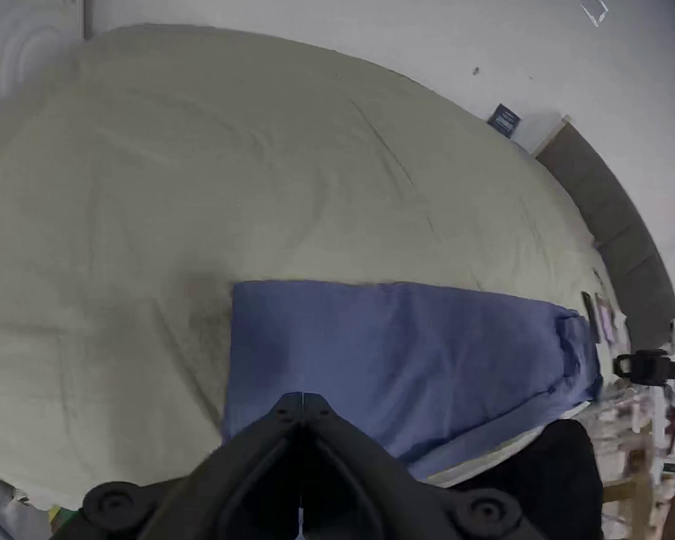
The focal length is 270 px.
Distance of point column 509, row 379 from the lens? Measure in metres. 0.27 m.
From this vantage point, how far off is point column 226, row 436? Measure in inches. 5 in.
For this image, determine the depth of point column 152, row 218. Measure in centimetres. 19 cm.
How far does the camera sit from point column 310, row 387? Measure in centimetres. 18 cm.
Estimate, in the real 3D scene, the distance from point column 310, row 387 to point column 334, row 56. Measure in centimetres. 86 cm.
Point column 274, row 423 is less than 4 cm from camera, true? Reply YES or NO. NO.
